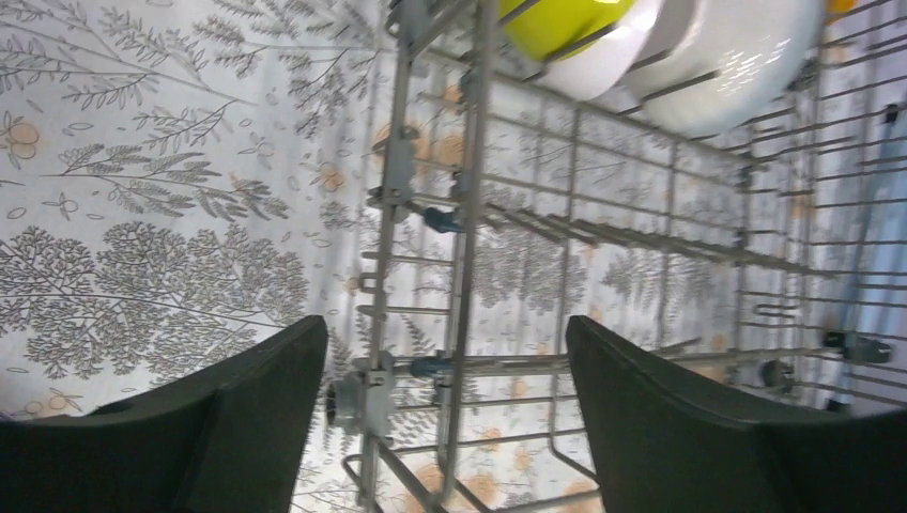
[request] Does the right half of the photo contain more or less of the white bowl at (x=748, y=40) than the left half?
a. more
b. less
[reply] a. more
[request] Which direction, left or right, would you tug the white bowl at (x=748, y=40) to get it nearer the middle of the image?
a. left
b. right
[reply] a. left
